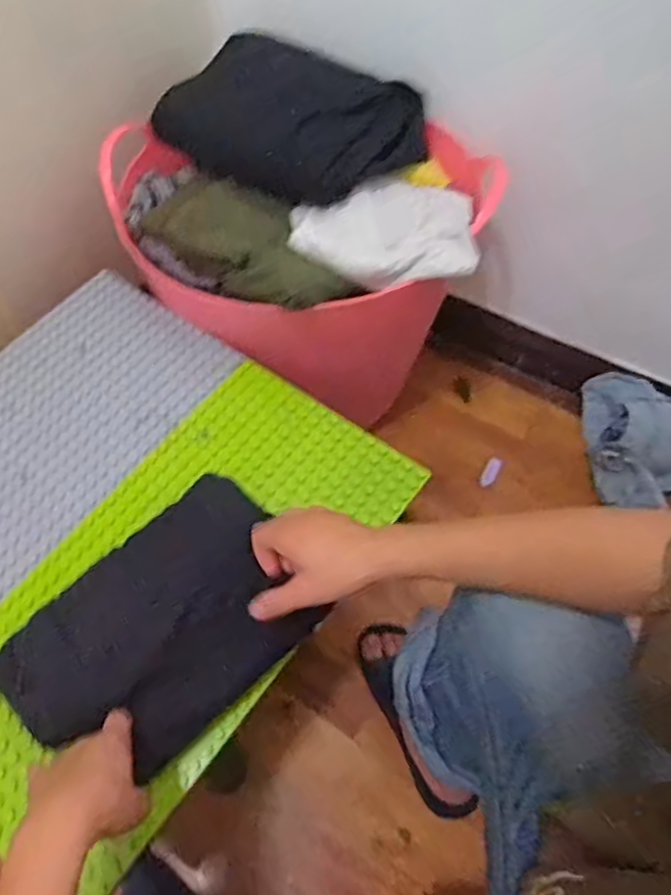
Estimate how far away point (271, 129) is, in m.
0.760
